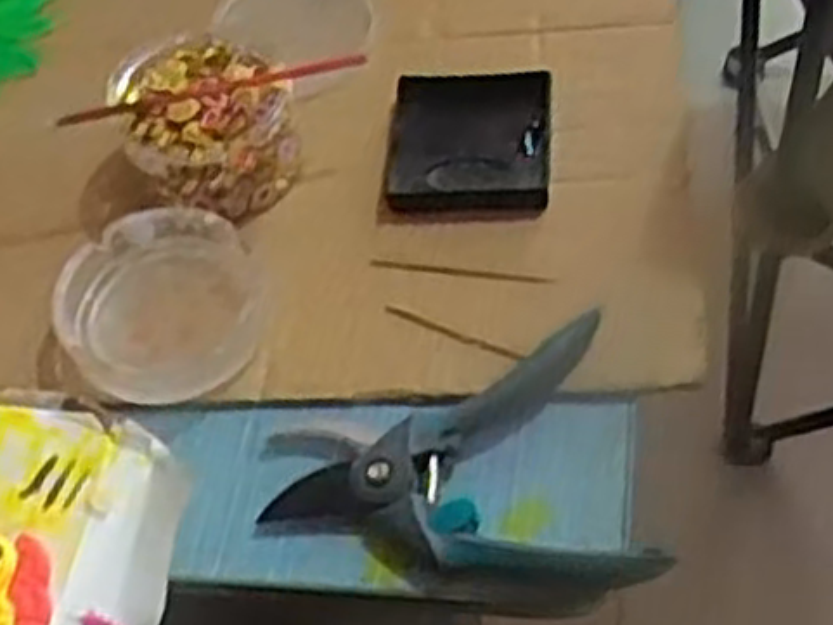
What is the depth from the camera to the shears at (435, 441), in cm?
60.0
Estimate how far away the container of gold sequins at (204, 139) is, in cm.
71.7
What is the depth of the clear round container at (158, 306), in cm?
66.2
